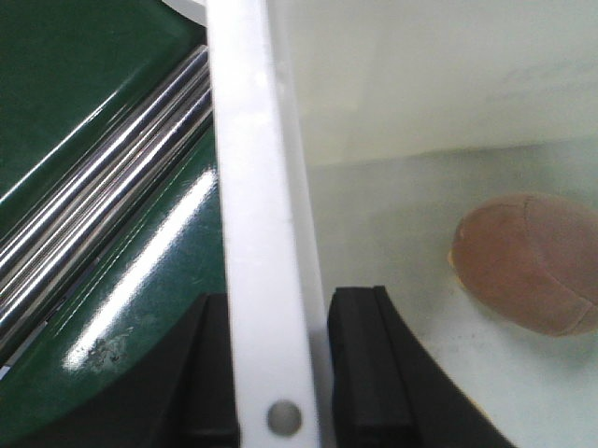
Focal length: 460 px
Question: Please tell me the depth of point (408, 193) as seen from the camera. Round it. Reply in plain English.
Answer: Its depth is about 34 centimetres.

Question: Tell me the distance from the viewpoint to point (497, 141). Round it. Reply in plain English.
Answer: I'd say 34 centimetres.

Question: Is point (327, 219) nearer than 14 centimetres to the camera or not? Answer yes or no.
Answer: no

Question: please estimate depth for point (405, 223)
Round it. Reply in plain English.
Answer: The depth is 33 centimetres.

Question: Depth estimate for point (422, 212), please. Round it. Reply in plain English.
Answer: Approximately 33 centimetres.

